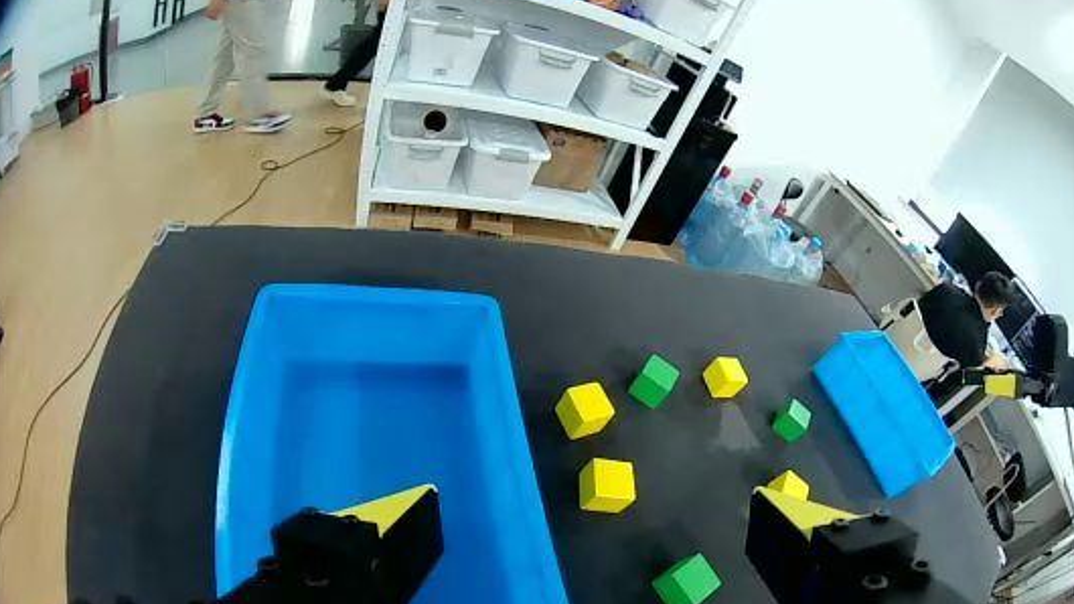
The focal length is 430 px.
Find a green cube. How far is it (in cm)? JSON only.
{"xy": [687, 582], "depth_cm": 24.8}
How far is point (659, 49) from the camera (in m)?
1.594
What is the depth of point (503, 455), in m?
0.244
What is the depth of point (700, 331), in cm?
48.9
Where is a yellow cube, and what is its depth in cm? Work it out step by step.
Position in the image: (584, 408)
Edges: (562, 420), (606, 399)
Size in pixels = √((606 - 562)² + (420 - 399)²) = 49 px
True size ≈ 3.7 cm
Distance = focal length · true size / size in pixels = 430 · 3.7 / 49 = 32.5 cm
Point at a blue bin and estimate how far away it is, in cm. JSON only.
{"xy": [900, 430], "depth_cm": 41.6}
